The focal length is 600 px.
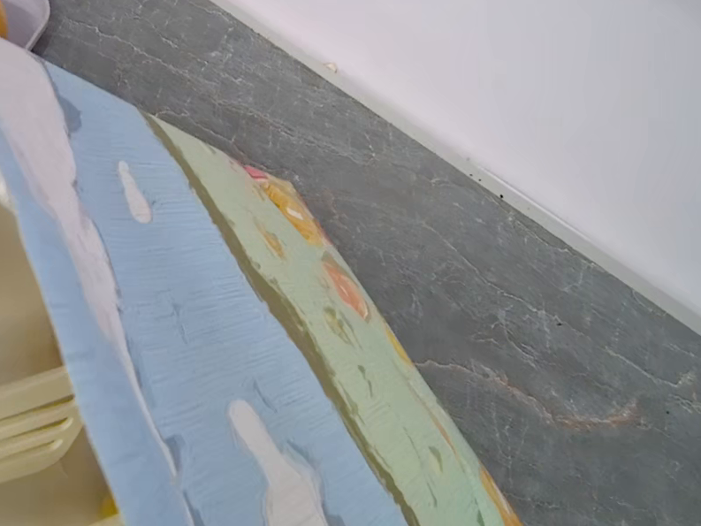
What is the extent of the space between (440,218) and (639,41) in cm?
16.8

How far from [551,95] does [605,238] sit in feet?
0.421

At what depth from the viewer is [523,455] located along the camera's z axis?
436mm

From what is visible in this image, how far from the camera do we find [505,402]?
45.0 centimetres

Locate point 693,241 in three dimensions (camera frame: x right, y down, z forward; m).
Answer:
(0.255, -0.016, 0.569)

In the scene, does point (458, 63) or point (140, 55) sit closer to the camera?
point (140, 55)

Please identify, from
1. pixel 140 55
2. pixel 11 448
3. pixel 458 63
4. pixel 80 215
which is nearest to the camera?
pixel 80 215

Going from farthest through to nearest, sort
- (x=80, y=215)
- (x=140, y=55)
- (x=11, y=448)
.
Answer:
(x=140, y=55) → (x=11, y=448) → (x=80, y=215)

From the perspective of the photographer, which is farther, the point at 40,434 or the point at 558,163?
the point at 558,163

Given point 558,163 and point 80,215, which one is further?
point 558,163

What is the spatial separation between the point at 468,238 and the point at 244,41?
240mm

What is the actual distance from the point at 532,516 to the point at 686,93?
0.296 meters

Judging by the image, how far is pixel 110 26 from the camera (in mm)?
456

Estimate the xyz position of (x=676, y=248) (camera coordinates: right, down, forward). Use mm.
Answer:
(247, -11, 577)

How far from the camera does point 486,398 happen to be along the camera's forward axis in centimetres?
44.4

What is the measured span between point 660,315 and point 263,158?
0.334 m

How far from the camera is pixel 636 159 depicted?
1.769 feet

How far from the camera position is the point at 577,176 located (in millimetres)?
560

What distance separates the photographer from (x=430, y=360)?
0.438 metres

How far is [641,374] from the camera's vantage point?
519mm

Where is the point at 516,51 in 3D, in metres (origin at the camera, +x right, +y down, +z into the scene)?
(0.118, -0.152, 0.513)

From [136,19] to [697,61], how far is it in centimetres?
40.5

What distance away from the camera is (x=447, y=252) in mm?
494
